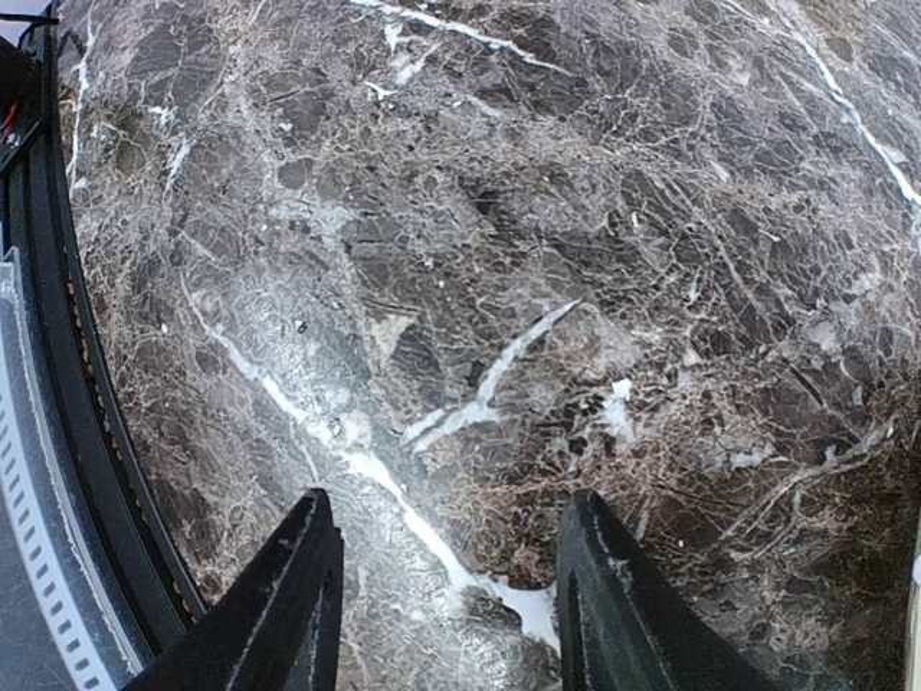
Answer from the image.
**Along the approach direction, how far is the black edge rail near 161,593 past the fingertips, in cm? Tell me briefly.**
Roughly 2.8 centimetres.

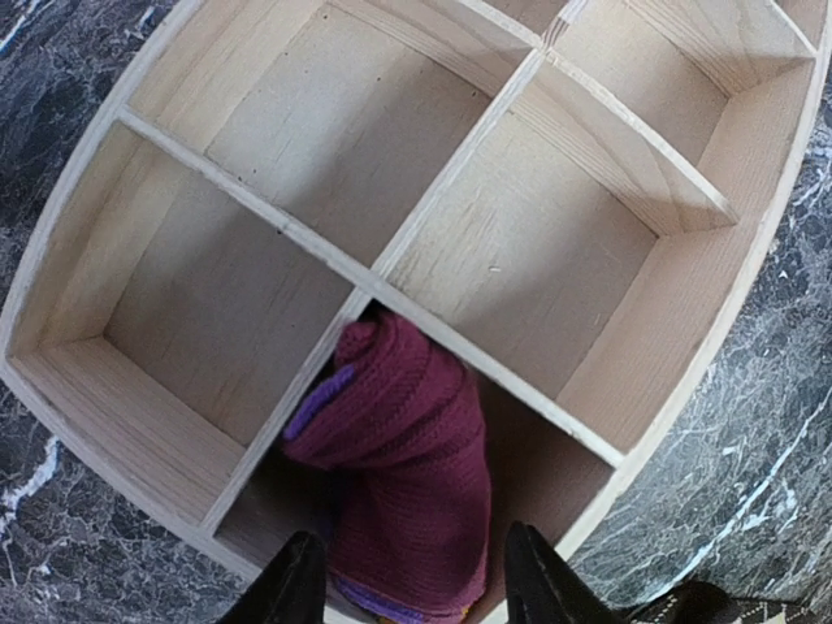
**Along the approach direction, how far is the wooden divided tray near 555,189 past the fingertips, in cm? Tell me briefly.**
Roughly 8.2 centimetres.

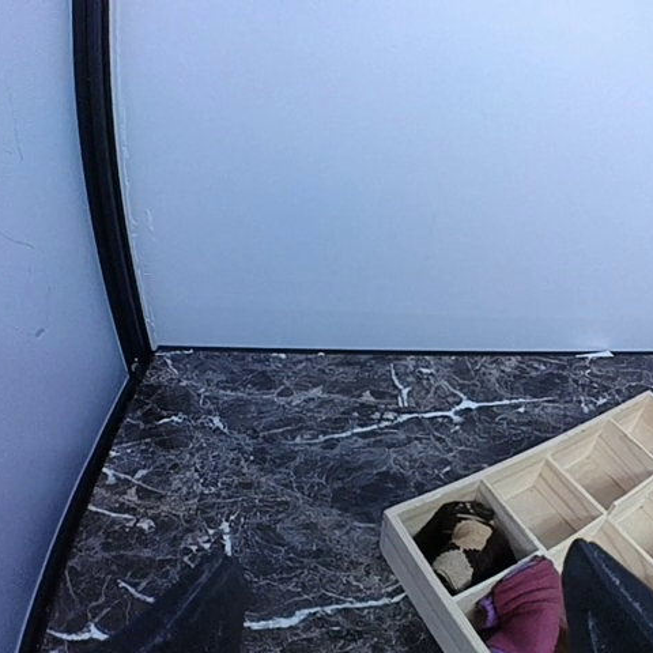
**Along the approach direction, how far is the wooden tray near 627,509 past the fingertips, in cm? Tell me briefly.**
Roughly 18.8 centimetres.

